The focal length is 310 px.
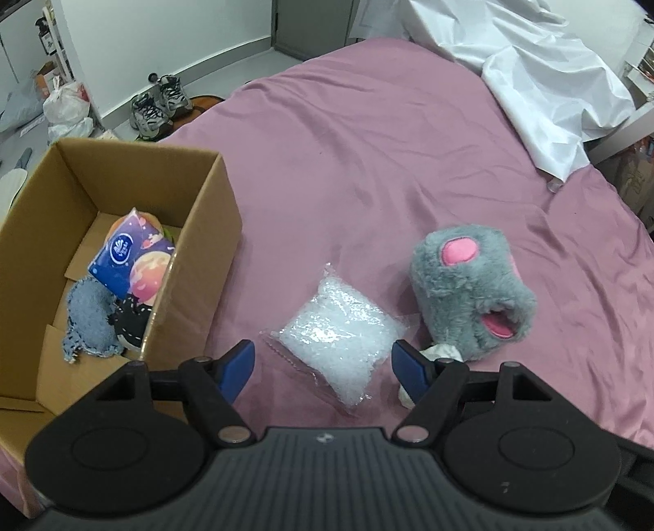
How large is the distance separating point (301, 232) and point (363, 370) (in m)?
0.11

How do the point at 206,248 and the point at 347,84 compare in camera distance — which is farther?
the point at 347,84

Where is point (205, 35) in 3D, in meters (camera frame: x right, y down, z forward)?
(-0.486, -0.975, 0.893)

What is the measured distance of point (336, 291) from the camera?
0.648ft

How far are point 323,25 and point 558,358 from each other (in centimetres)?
134.6

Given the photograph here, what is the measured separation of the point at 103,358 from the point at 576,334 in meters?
0.40

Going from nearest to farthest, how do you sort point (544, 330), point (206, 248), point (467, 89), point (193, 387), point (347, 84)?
point (193, 387), point (206, 248), point (544, 330), point (347, 84), point (467, 89)

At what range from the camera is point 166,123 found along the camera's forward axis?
32.22 inches

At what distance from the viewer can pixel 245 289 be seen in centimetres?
21.1

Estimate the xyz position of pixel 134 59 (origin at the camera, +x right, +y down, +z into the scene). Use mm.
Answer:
(-695, -781, 740)

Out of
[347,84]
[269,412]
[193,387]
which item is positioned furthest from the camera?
[347,84]

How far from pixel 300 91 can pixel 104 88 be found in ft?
3.24

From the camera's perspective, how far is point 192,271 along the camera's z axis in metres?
0.14

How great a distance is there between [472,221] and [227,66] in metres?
1.34

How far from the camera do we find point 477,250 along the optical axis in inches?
6.01

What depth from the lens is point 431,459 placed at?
50 millimetres

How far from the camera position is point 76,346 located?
6.25 inches

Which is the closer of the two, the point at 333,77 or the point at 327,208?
the point at 327,208

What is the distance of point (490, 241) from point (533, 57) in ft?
1.73

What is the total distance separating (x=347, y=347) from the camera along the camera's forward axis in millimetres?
181

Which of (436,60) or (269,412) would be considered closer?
(269,412)

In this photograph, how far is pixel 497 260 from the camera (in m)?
0.15

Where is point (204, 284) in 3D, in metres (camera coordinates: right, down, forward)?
(-0.067, 0.006, 0.161)
